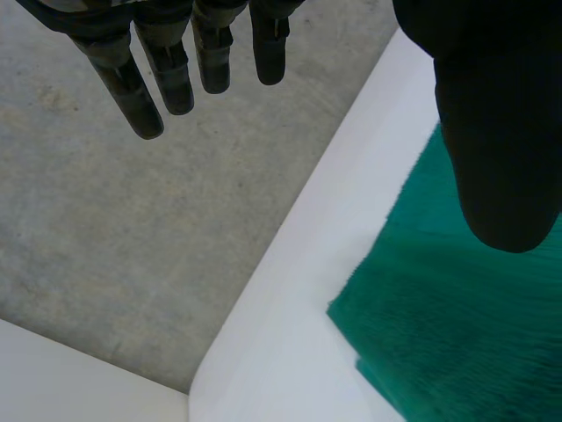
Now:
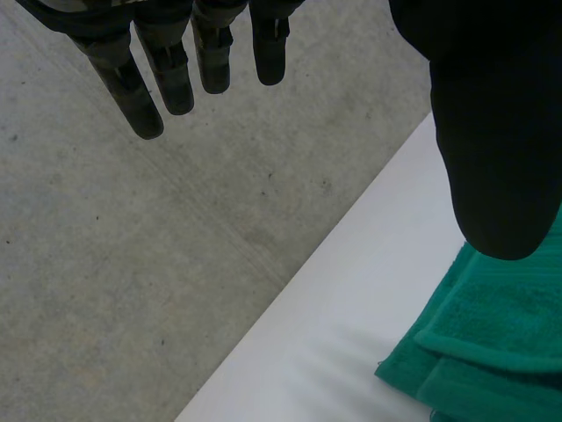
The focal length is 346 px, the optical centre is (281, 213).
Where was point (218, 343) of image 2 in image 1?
[290, 179]
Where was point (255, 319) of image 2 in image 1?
[321, 153]
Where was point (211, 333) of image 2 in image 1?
[282, 171]
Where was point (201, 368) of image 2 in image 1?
[280, 204]
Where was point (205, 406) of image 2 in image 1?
[293, 228]
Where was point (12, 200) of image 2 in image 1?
[64, 67]
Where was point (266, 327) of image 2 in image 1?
[336, 152]
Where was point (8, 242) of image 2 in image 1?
[75, 109]
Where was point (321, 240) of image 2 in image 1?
[374, 64]
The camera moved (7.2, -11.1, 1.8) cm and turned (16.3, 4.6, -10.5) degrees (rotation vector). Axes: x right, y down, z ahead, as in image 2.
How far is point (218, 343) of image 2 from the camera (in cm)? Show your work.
Same point in image 1: (290, 179)
Lens distortion: small
Without the rotation = (290, 179) rotated by (-16.3, -4.6, 10.5) degrees = (259, 277)
Disparity in y = 277 - 343 = -66 px
Pixels from centre = 277 - 213 = 64 px
Depth = (focal length * move down - pixels from centre * move ahead) / disparity = (346 * (-11.1) - 64 * 1.8) / (-66) = (-3840.6 - 115.2) / (-66) = -3955.8 / (-66) = 59.9 cm
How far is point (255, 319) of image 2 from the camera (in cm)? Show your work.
Same point in image 1: (321, 153)
Lens distortion: small
Without the rotation = (321, 153) rotated by (-16.3, -4.6, 10.5) degrees = (294, 257)
Disparity in y = 257 - 319 = -62 px
Pixels from centre = 257 - 213 = 44 px
Depth = (focal length * move down - pixels from centre * move ahead) / disparity = (346 * (-11.1) - 44 * 1.8) / (-62) = (-3840.6 - 79.2) / (-62) = -3919.8 / (-62) = 63.2 cm
